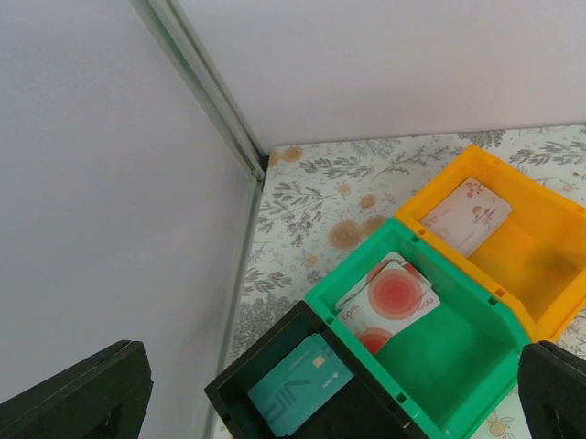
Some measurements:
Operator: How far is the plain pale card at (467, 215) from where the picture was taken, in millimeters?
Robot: Somewhere near 405 millimeters.
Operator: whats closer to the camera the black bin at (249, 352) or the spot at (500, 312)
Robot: The spot at (500, 312), I think.
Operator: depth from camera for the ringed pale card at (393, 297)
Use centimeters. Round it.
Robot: 39 centimeters from the camera.
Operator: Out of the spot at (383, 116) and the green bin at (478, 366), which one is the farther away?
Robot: The spot at (383, 116), it's more distant.
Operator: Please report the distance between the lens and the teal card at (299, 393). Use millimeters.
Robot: Approximately 391 millimeters.
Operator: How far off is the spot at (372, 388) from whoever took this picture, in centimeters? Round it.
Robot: It's 32 centimeters away.
